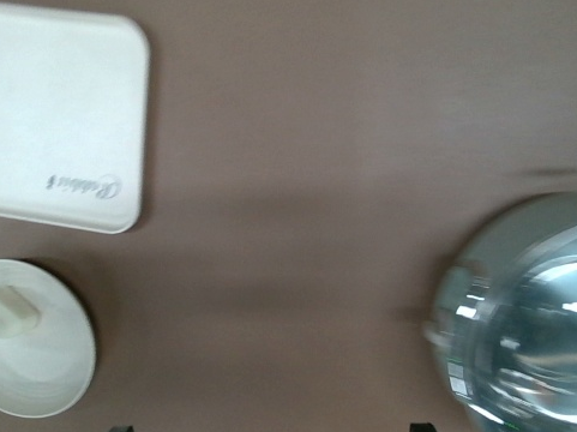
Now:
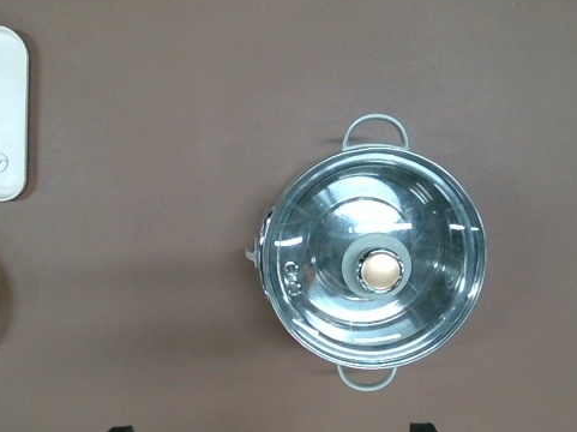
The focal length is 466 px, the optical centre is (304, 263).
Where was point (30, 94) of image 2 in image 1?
[148, 102]
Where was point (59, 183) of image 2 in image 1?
[179, 213]
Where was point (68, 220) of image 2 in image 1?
[188, 258]
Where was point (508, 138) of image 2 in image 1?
out of view
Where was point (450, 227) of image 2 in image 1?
out of view
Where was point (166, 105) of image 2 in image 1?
[318, 118]
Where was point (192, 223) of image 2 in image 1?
[342, 272]
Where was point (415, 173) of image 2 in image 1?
out of view
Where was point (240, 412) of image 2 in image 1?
out of view
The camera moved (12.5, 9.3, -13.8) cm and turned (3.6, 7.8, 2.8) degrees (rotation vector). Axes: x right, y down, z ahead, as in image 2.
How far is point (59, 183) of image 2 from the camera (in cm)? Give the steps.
In image 1: (179, 213)
Lens distortion: small
Corrected for the turn = (179, 213) rotated by (-3.6, -7.8, -2.8) degrees = (107, 249)
Shift in y = 249 − 183 = 66 px
Pixels from centre = 249 − 263 = -14 px
Depth = (focal length × move down − pixels from centre × move ahead) ÷ shift = (466 × 9.3 − (-14) × (-13.8)) ÷ 66 = (4333.8 − 193.2) ÷ 66 = 4140.6 ÷ 66 = 62.7 cm
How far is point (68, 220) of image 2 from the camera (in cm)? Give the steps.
In image 1: (188, 258)
Lens distortion: small
Corrected for the turn = (188, 258) rotated by (-3.6, -7.8, -2.8) degrees = (118, 295)
Shift in y = 295 − 220 = 75 px
Pixels from centre = 295 − 263 = 32 px
Depth = (focal length × move down − pixels from centre × move ahead) ÷ shift = (466 × 9.3 − 32 × (-13.8)) ÷ 75 = (4333.8 − (-441.6)) ÷ 75 = 4775.4 ÷ 75 = 63.7 cm
